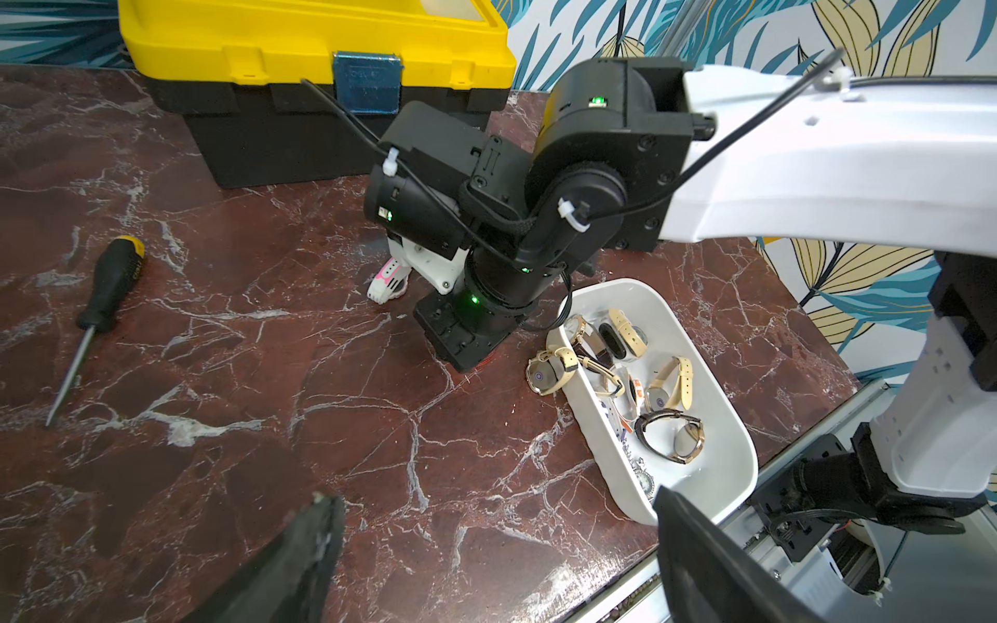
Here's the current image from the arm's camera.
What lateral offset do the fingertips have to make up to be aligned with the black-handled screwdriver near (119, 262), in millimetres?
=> 338 millimetres left, roughly.
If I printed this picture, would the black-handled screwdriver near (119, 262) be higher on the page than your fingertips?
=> Yes.
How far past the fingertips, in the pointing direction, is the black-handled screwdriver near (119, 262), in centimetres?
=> The black-handled screwdriver near (119, 262) is 23.4 centimetres ahead.
